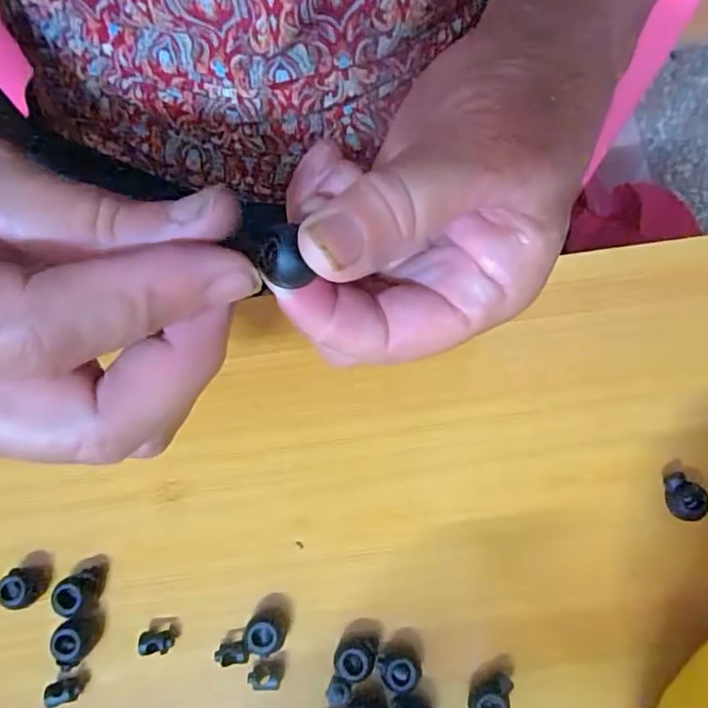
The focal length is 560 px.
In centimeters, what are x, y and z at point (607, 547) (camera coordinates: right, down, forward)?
(10.6, 8.1, 22.6)

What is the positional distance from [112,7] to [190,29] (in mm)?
35

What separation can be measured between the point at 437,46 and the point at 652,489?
0.24 meters

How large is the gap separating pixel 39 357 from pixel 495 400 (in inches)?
7.20

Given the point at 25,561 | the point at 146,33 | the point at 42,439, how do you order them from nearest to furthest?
1. the point at 42,439
2. the point at 25,561
3. the point at 146,33

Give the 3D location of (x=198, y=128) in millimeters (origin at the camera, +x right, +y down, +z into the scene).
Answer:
(-83, -121, 313)

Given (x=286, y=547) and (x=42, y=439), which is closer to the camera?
(x=42, y=439)

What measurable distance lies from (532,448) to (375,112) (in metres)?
0.20

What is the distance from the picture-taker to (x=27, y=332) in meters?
0.10

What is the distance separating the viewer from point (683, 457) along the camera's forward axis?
234 mm

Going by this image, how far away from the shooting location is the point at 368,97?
0.30m

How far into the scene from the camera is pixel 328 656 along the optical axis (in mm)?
219

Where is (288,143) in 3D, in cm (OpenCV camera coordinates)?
(-3.5, -11.4, 31.3)

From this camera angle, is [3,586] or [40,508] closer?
[3,586]

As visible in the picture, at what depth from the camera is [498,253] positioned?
15.7cm

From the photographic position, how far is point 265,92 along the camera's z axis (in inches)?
11.38

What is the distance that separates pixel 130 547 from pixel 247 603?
0.05 meters

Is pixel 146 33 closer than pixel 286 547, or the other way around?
pixel 286 547

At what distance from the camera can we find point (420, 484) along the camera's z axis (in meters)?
0.23

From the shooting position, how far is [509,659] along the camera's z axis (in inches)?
8.46

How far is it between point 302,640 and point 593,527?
0.13 meters

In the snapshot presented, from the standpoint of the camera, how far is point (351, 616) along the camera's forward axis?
0.732 feet

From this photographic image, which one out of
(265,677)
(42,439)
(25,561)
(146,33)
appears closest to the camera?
(42,439)
